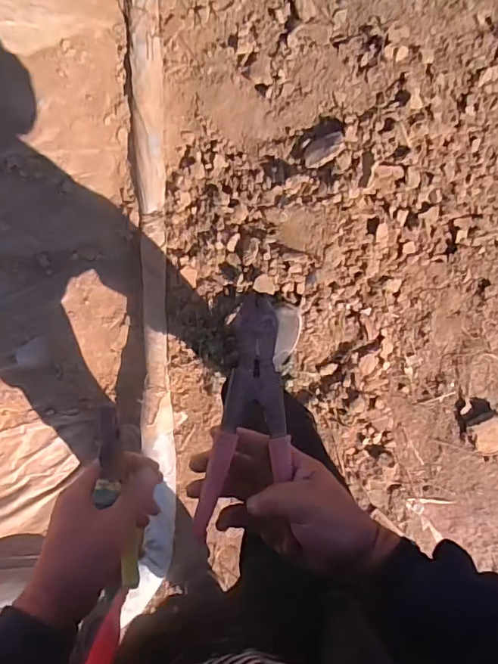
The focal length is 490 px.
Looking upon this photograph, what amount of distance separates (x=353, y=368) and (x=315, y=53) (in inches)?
29.63

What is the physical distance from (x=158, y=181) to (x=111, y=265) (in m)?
0.230

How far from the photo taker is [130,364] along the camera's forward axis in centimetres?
122.0

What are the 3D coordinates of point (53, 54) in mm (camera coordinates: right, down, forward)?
(-452, -641, 1134)

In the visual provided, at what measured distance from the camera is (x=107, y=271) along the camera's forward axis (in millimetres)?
1195

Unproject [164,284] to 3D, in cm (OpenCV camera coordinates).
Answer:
(-20.1, -11.3, 116.9)

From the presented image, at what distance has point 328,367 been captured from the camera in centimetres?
114.4

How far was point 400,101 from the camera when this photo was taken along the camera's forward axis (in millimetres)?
1124

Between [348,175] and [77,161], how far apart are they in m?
0.634

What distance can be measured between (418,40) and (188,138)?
0.595m

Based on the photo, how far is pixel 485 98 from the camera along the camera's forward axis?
1.159 metres

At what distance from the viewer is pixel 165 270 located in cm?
116.5

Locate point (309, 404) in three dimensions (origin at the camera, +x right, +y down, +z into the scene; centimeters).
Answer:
(14.3, 17.0, 115.4)

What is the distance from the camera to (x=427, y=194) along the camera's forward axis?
1.141 meters

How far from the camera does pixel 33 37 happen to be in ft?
3.662

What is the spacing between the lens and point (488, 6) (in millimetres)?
1183

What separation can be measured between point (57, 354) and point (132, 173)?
0.475 m

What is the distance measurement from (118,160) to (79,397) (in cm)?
58.4
